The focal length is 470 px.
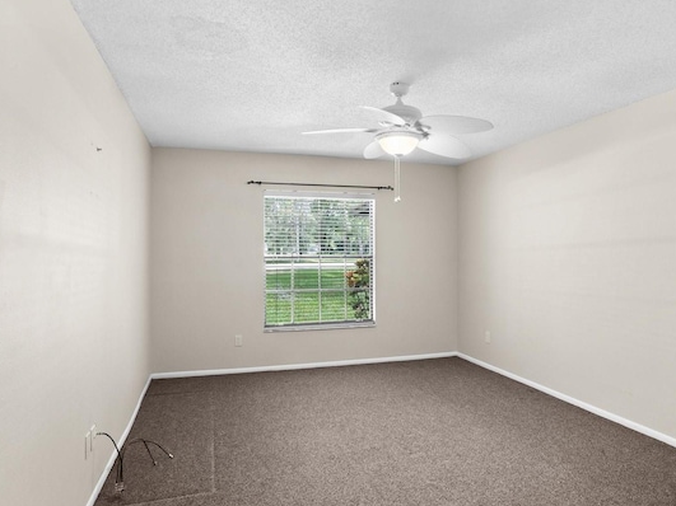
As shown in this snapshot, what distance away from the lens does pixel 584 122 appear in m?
3.79

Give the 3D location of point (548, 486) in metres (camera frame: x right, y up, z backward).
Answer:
(1.14, -1.27, -2.50)

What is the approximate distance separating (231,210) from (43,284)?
128 inches

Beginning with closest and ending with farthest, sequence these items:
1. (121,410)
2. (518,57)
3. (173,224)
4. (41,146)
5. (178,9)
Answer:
(41,146) < (178,9) < (518,57) < (121,410) < (173,224)

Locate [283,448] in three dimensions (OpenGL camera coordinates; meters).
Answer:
(-0.36, -1.28, -3.06)

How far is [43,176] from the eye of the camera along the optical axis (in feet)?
5.80

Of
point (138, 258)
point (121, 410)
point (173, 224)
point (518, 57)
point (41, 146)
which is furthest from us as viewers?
point (173, 224)

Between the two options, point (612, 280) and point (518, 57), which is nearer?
point (518, 57)

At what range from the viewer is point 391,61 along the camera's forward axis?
264 cm

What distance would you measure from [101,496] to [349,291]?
3358mm

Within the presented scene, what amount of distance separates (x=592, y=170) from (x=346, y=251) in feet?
8.65

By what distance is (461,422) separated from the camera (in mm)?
3482

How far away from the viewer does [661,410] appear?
10.3ft

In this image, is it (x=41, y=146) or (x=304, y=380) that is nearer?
(x=41, y=146)

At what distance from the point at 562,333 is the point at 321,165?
297 centimetres

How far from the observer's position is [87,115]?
7.80 ft

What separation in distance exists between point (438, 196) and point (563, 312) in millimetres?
2144

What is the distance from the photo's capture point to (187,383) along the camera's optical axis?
461 centimetres

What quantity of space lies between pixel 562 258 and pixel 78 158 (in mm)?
3692

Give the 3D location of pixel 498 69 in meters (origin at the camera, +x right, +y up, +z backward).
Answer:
(0.96, 1.10, -2.78)

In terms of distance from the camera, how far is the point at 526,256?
4.49m

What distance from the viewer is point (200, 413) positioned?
3741 millimetres
